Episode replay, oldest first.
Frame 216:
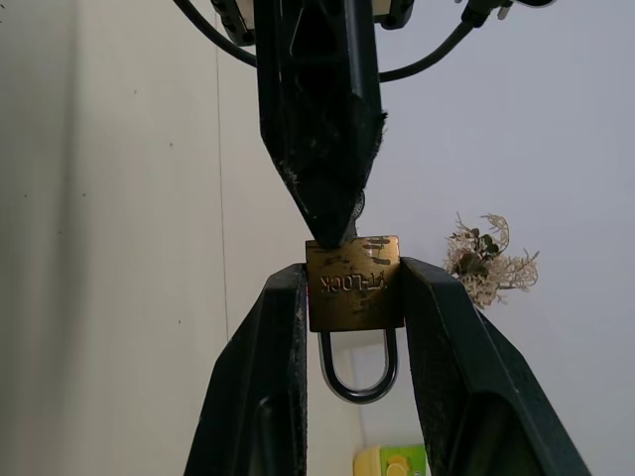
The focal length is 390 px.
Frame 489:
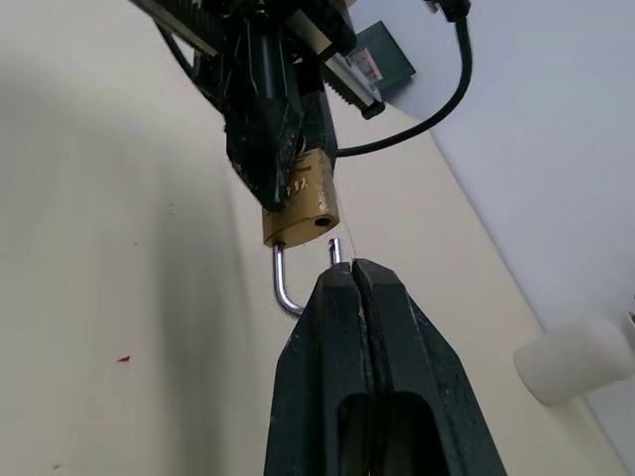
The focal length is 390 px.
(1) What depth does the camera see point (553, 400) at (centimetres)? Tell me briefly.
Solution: Looks like 45.9 cm.
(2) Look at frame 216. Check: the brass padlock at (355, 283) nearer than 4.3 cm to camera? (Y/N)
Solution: N
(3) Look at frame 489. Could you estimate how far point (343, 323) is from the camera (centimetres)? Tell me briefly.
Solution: It's about 6.9 cm away.
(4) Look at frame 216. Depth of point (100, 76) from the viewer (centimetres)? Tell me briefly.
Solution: It's roughly 23.5 cm from the lens.
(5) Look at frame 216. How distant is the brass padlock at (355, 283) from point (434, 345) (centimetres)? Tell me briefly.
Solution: Straight line: 3.0 cm.
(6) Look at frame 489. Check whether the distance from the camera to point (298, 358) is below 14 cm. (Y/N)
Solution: Y
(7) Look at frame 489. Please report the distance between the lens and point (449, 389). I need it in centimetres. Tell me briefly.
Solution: 6.2 cm or so.
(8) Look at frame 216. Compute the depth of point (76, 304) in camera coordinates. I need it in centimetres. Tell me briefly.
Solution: Roughly 18.4 cm from the viewpoint.
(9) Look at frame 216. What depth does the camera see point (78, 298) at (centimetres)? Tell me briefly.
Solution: I'd estimate 18.6 cm.
